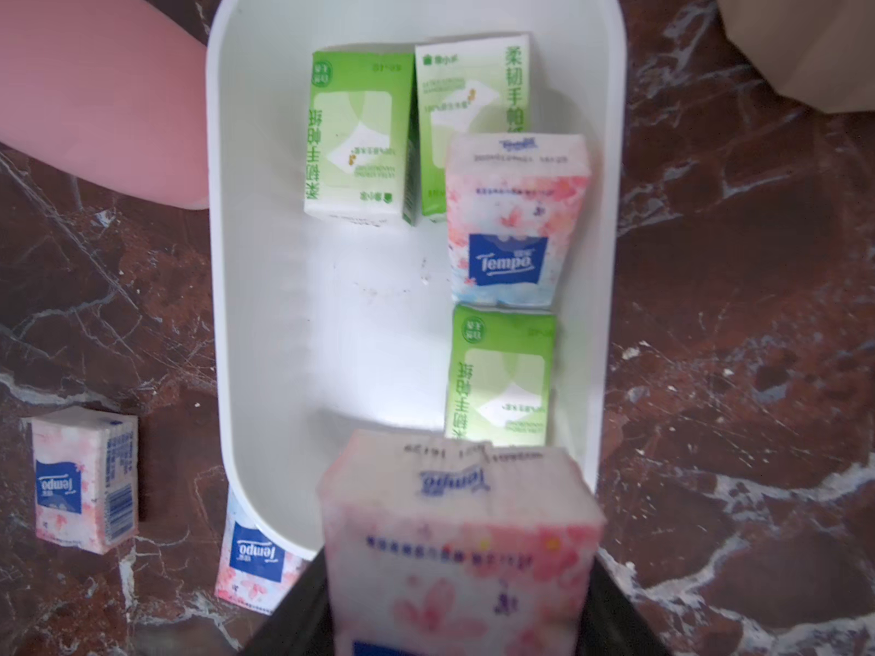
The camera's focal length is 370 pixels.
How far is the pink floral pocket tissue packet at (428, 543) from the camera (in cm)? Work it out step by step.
True size ≈ 4.8 cm
Endpoints: (325, 543), (598, 543)
Size in pixels = 598 - 325 = 273 px
Distance from the camera = focal length · true size / size in pixels = 370 · 4.8 / 273 = 6.5 cm
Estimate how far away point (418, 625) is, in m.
0.066
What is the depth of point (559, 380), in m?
0.184
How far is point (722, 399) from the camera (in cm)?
20.4
